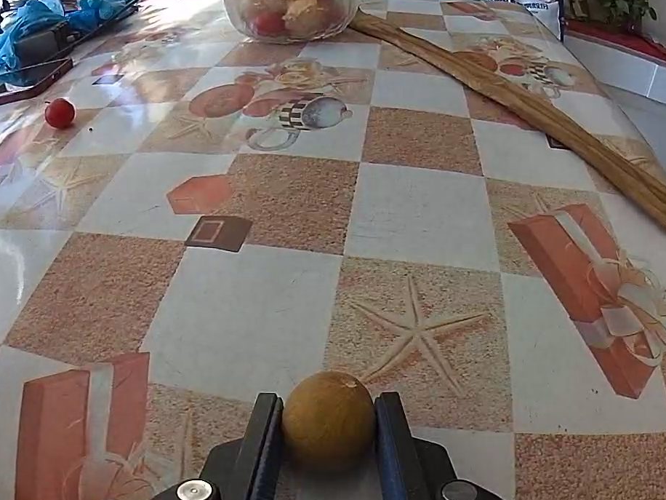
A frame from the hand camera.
please estimate depth for the round tan-yellow fruit at (x=330, y=423)
[A] 4.2 centimeters
[B] 6.6 centimeters
[C] 10.3 centimeters
[D] 16.1 centimeters
C
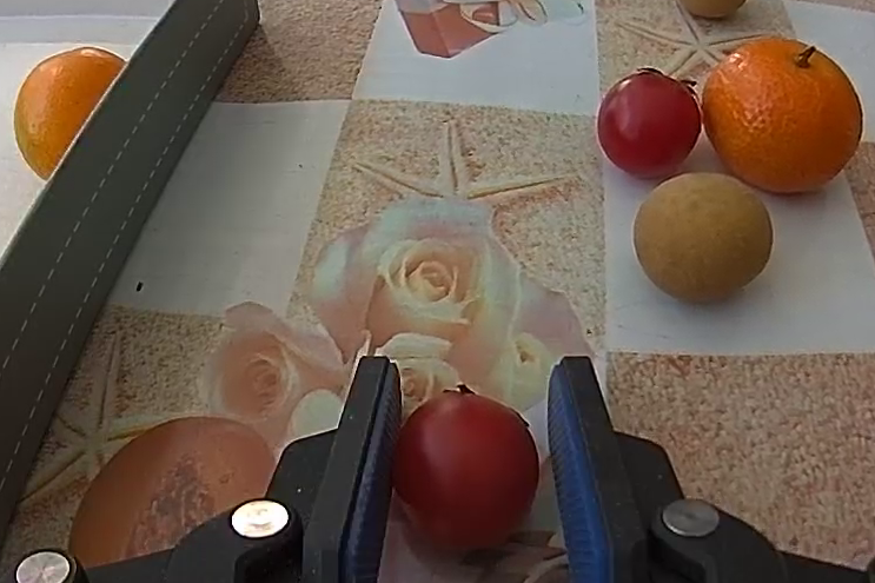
please estimate depth for the red cherry tomato at (x=649, y=118)
[A] 9.4 centimeters
[B] 15.3 centimeters
B
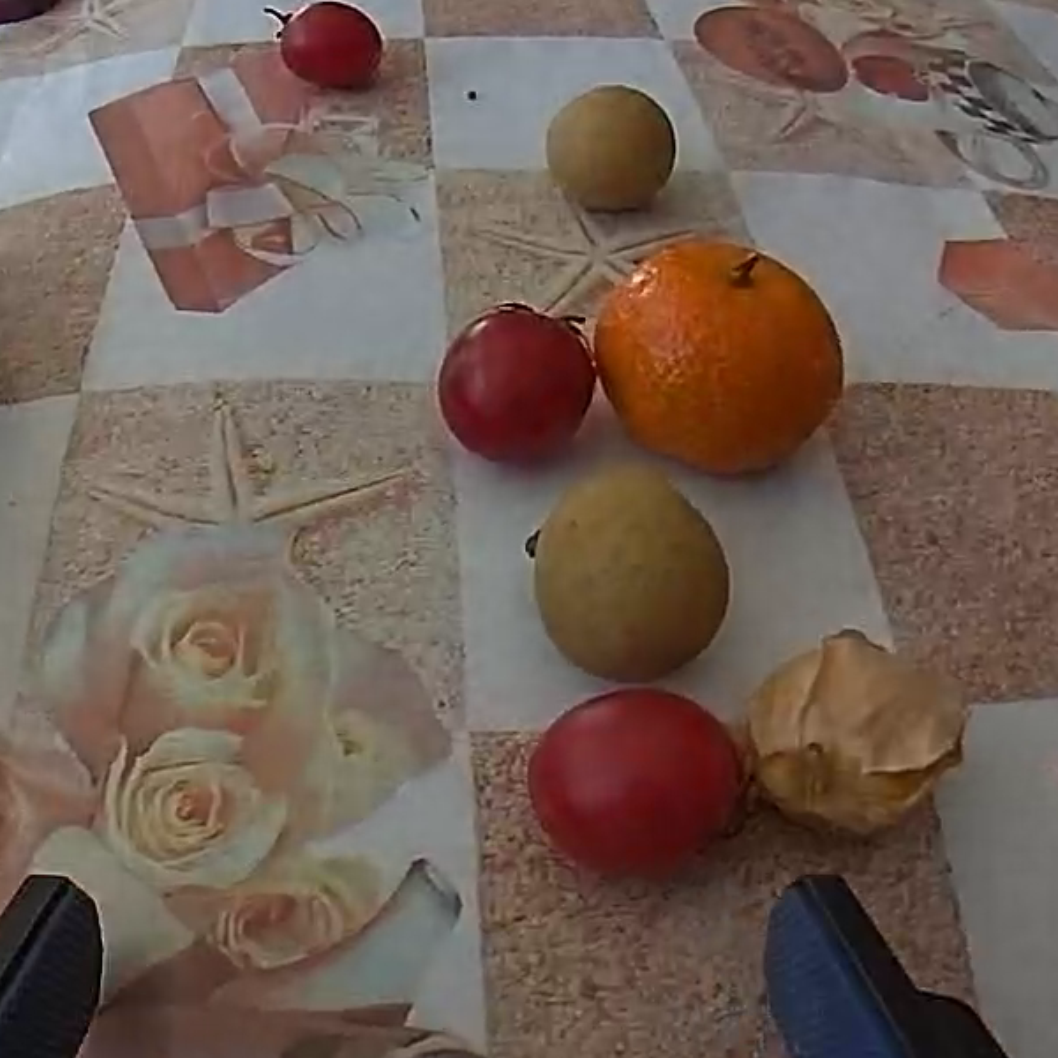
please estimate depth for the red fruit at (x=637, y=773)
[A] 20.3 centimeters
[B] 7.0 centimeters
[C] 11.9 centimeters
[D] 4.1 centimeters
C
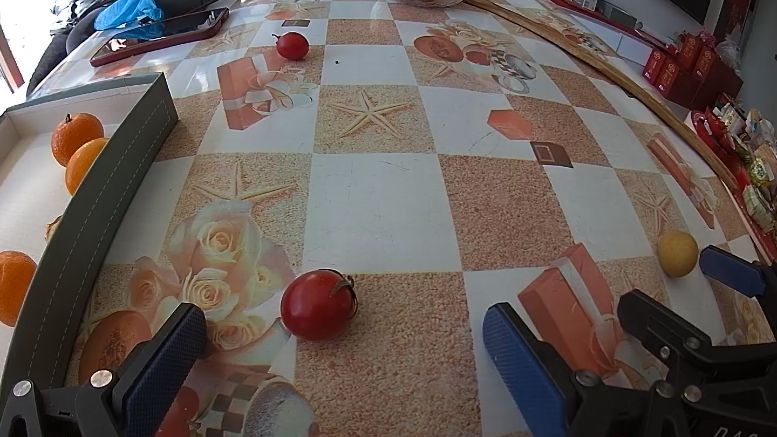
please estimate depth for the phone at (x=194, y=26)
[A] 12.6 centimeters
[B] 27.8 centimeters
B
